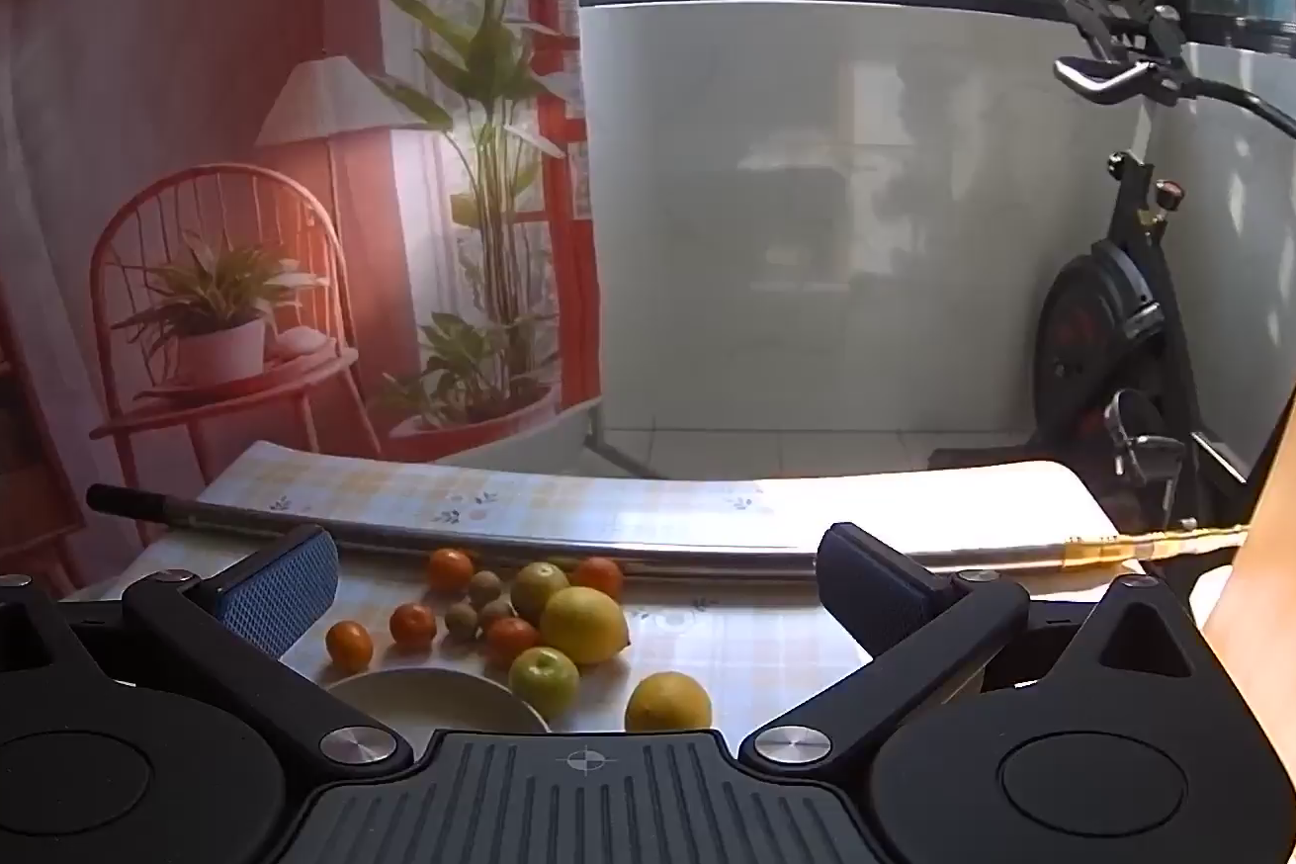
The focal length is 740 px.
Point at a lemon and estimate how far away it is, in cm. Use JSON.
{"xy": [586, 626], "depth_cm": 48.5}
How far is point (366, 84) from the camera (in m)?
1.06
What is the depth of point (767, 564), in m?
0.56
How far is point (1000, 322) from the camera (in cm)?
150.0
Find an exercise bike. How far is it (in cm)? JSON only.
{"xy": [1146, 483], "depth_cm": 71.7}
